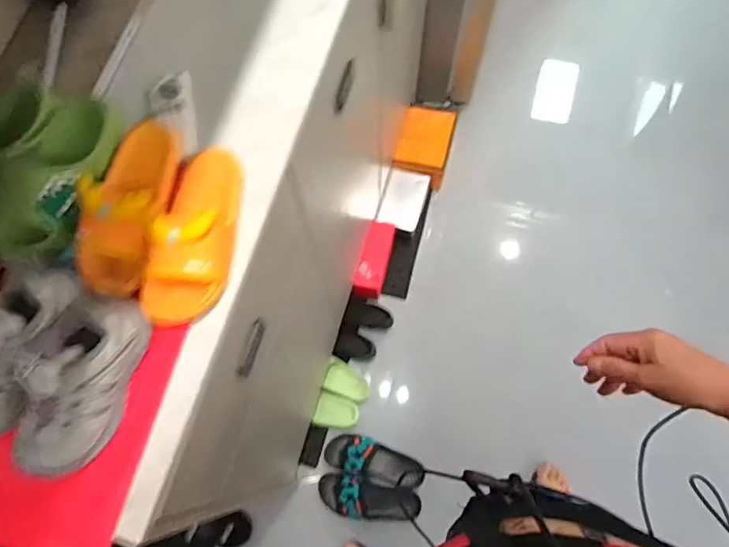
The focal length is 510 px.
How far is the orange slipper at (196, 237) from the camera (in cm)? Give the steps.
Edges: (211, 148), (175, 327)
Actual span parallel to the image plane: about 18.7 cm
Apparent span = sqrt((211 - 175)^2 + (327 - 148)^2) = 183 px
Depth = focal length * actual span / apparent span = 510 * 18.7 / 183 = 52.1 cm
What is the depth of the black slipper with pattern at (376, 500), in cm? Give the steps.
Edges: (317, 489), (419, 513)
Actual span parallel to the image plane: about 27.6 cm
Apparent span = sqrt((419 - 317)^2 + (513 - 489)^2) = 105 px
Depth = focal length * actual span / apparent span = 510 * 27.6 / 105 = 134.1 cm
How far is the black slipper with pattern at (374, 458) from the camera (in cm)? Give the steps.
Edges: (326, 444), (424, 479)
Actual span parallel to the image plane: about 28.0 cm
Apparent span = sqrt((424 - 326)^2 + (479 - 444)^2) = 104 px
Depth = focal length * actual span / apparent span = 510 * 28.0 / 104 = 137.3 cm
